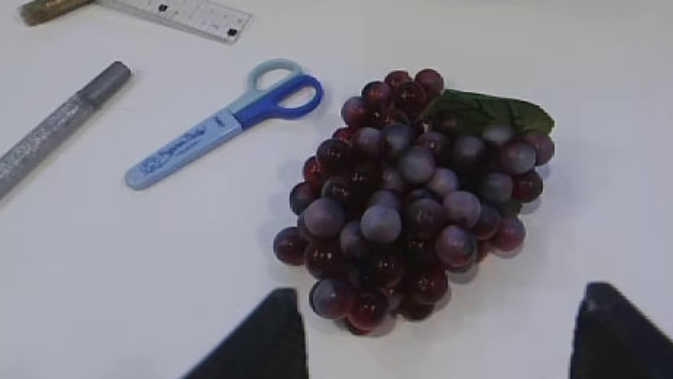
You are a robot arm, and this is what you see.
Query: the depth at the grape located at (411, 198)?
(A) 34.0 centimeters
(B) 67.3 centimeters
Result: A
Query: what's the side-to-side gap from the fingers to the grape located at (411, 198)
Measure in centimetres.
Result: 0.8 centimeters left
